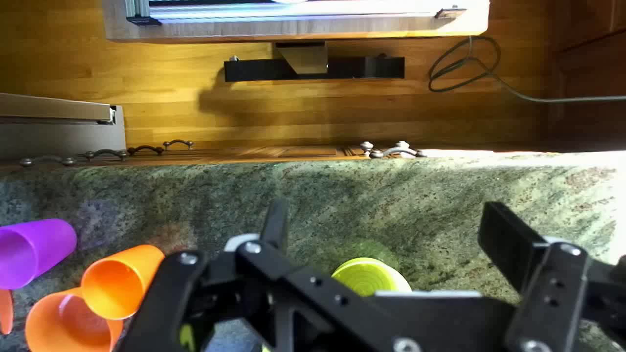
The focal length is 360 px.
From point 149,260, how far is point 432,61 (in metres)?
1.213

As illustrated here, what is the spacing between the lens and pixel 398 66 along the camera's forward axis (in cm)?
125.3

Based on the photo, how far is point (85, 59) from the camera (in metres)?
1.374

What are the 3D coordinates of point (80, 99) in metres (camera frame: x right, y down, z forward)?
(-0.917, -0.305, 1.400)

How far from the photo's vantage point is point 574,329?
74 mm

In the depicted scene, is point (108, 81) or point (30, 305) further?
point (108, 81)

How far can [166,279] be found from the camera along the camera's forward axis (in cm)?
9.9

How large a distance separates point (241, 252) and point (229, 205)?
1.283 ft

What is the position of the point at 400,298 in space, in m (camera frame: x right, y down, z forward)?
(0.022, 0.032, 0.095)

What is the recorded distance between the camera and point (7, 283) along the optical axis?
43.9 centimetres

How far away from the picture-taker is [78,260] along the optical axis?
1.686 ft

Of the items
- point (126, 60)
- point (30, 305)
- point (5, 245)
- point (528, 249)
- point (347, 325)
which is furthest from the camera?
point (126, 60)

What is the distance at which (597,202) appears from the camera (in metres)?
0.468

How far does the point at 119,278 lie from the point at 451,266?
0.450 metres

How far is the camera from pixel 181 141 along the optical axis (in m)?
1.391

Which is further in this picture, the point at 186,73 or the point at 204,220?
the point at 186,73

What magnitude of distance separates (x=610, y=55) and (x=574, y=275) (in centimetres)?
139.0

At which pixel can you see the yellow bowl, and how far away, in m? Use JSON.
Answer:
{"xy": [364, 275], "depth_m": 0.436}
